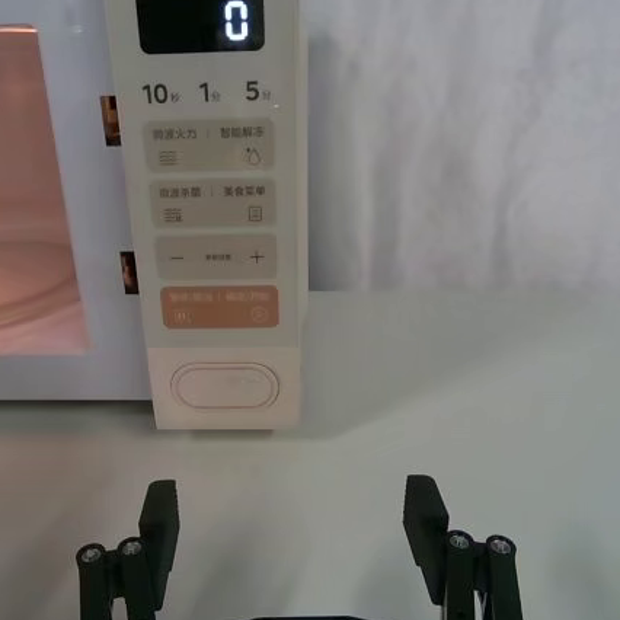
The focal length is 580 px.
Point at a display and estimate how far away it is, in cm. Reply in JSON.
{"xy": [198, 21], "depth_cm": 23.5}
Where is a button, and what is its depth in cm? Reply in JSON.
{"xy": [204, 387], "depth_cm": 30.6}
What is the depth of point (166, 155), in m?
0.257
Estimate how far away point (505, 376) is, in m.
0.390
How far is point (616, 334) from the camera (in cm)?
44.3
